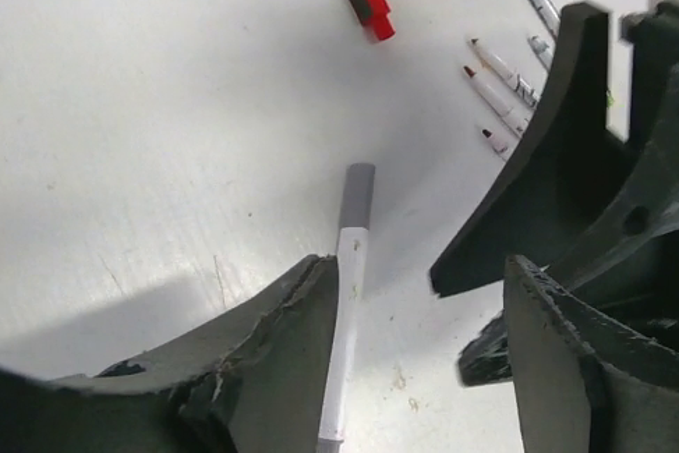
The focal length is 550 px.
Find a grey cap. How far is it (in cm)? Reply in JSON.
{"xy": [360, 174], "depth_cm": 25.3}
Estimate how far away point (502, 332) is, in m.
0.173
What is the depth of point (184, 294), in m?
0.200
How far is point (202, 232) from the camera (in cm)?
20.8
